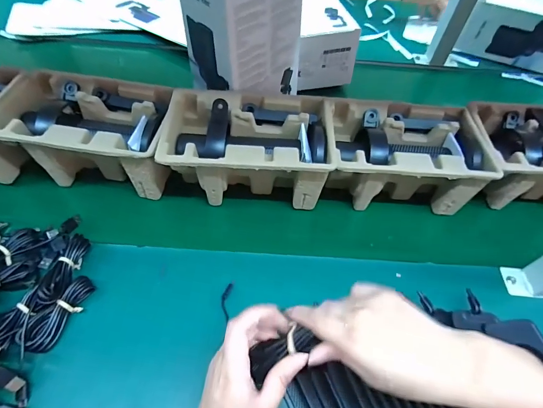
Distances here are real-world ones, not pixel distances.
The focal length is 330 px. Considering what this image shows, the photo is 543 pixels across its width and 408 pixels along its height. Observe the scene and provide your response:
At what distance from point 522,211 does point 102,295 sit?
660mm

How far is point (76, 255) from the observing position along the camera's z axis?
417 millimetres

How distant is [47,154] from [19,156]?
7.8 centimetres

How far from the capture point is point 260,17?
0.461m

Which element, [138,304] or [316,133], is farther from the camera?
[316,133]

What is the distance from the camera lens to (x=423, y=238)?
1.875 feet

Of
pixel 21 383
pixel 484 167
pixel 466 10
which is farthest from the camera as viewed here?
pixel 466 10

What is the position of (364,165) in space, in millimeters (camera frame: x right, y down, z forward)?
(120, -49, 429)

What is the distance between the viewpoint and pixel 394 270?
0.460 m

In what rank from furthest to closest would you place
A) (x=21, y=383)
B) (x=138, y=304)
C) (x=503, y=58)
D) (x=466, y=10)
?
(x=503, y=58), (x=466, y=10), (x=138, y=304), (x=21, y=383)

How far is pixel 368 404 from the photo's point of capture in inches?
12.76

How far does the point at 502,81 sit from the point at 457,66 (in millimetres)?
132

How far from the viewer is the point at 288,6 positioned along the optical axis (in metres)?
0.486

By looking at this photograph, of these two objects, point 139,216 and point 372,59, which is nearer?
point 139,216

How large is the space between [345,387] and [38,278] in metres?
0.378

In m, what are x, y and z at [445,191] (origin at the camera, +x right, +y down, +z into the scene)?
(0.251, -0.018, 0.481)

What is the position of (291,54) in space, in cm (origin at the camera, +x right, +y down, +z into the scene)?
(3.3, -24.6, 54.8)

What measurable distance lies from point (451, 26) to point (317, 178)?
1.759 feet

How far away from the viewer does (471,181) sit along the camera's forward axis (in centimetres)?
44.5

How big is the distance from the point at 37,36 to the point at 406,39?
0.871 meters

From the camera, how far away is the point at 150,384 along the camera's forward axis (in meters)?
0.393

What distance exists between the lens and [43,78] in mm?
493
